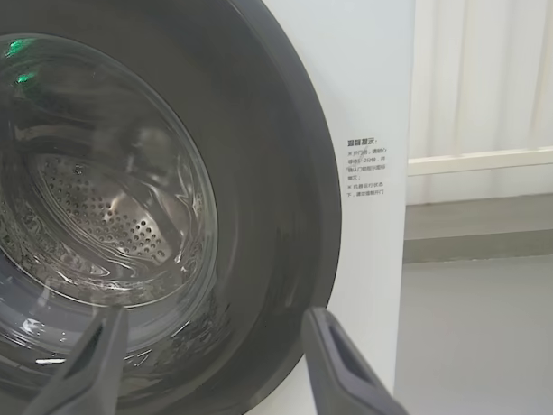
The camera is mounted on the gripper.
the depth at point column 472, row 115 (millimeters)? 1358 mm
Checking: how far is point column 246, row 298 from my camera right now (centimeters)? 37.0 cm
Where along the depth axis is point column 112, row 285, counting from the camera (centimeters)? 45.2 cm
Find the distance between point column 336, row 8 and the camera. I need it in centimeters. 34.4 cm
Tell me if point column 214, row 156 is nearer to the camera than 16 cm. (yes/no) No
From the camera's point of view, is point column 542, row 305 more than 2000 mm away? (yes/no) No
